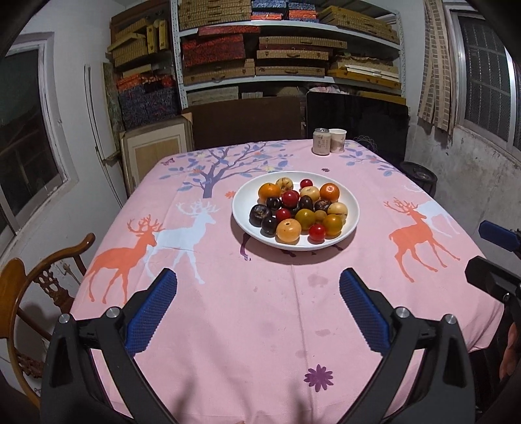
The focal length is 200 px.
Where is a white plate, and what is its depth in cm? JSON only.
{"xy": [246, 196], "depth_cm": 43.9}
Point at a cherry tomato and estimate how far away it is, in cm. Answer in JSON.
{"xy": [290, 198], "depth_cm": 38.4}
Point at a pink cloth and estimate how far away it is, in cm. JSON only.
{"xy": [256, 315], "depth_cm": 24.4}
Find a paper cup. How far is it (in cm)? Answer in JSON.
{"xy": [337, 134], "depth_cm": 64.4}
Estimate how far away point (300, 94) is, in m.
1.364
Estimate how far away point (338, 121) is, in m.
1.316
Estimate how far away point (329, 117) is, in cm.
130.3
